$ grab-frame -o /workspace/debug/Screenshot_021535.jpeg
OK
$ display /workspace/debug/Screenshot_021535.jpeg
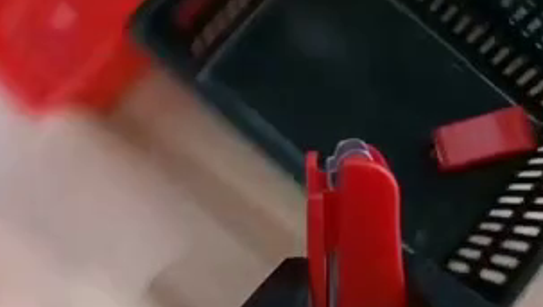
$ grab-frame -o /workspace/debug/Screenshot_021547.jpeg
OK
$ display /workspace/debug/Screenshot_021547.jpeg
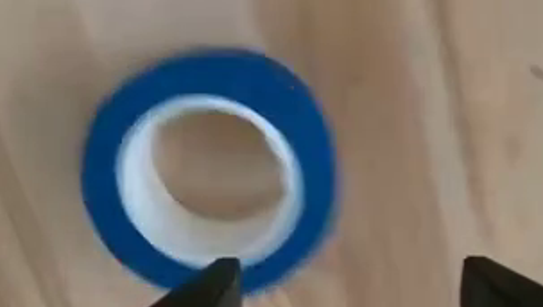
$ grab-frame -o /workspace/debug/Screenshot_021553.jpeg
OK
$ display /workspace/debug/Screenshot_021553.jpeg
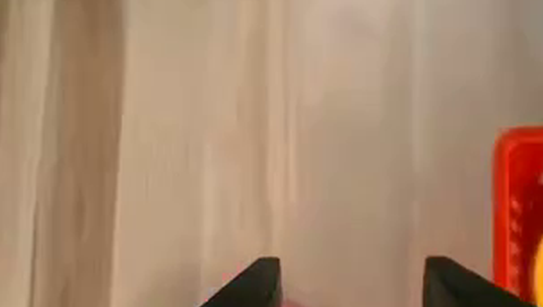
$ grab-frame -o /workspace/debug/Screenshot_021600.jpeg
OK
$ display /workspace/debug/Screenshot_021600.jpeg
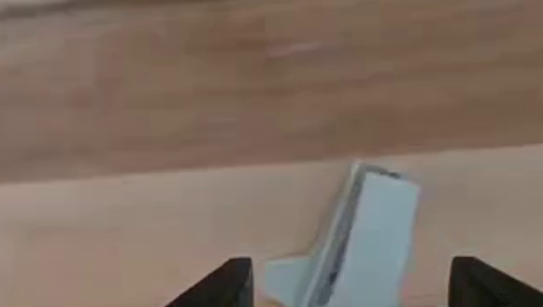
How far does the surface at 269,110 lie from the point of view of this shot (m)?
0.145 metres
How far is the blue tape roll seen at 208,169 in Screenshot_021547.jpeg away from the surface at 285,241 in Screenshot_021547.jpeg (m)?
0.034 metres
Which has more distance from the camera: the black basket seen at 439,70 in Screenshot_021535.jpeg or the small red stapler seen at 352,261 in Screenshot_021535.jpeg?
the black basket
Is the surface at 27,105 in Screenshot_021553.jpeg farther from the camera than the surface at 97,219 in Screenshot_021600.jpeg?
yes
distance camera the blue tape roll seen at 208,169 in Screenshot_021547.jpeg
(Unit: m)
0.165 metres
